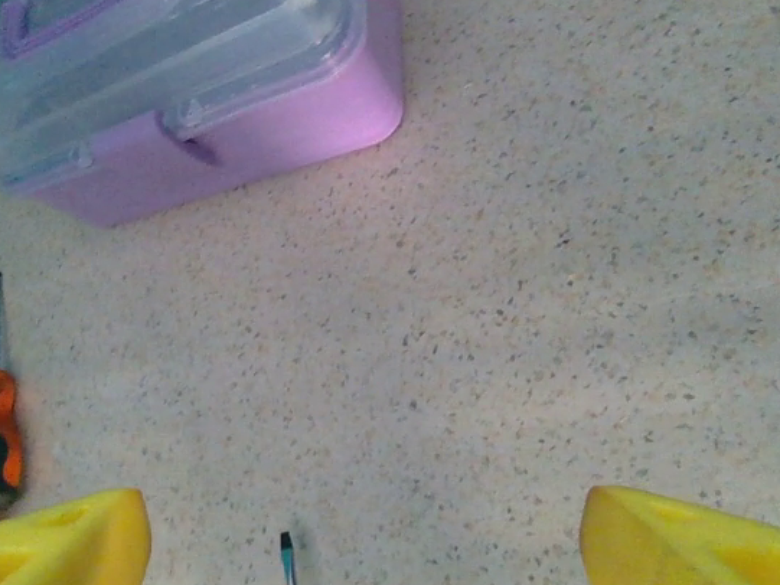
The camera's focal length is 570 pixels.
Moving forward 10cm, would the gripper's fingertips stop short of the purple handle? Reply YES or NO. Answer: YES.
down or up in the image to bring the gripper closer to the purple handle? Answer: Up.
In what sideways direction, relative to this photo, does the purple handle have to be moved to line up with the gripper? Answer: Right.
